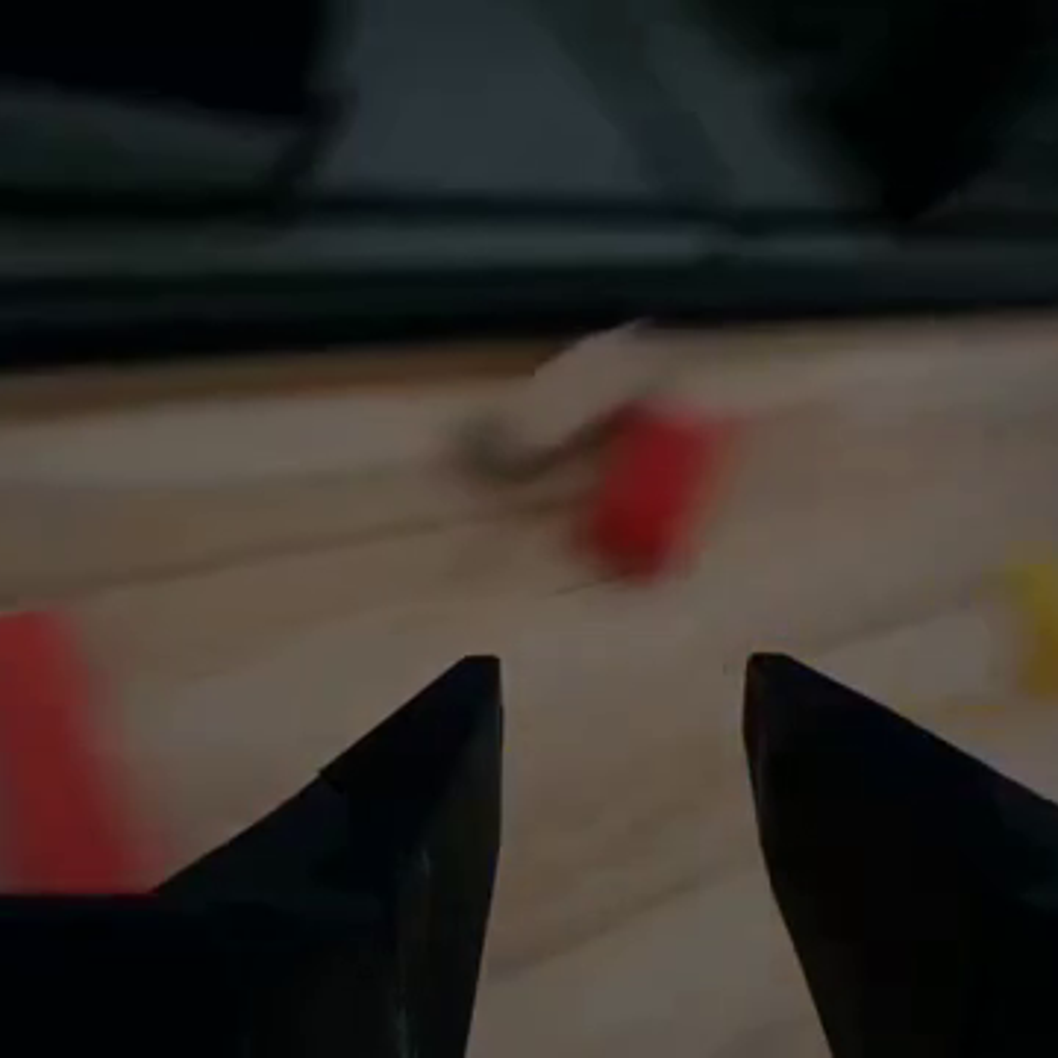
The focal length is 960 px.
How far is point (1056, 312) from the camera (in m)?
0.49
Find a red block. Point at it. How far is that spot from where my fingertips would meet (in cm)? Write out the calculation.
Where the fingertips would meet: pixel (629, 704), depth ≈ 11.0 cm
Red block: pixel (648, 486), depth ≈ 28.9 cm
Forward = object depth - fingertip depth = 28.9 - 11.0 = 17.9 cm
Right of the fingertips ≈ 2.2 cm
Down from the fingertips ≈ -3.5 cm
Total distance = √(forward² + right² + down²) = √(17.9² + 2.2² + (-3.5)²) = 18.4 cm
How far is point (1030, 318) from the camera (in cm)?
47.5
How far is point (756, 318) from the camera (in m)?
0.38
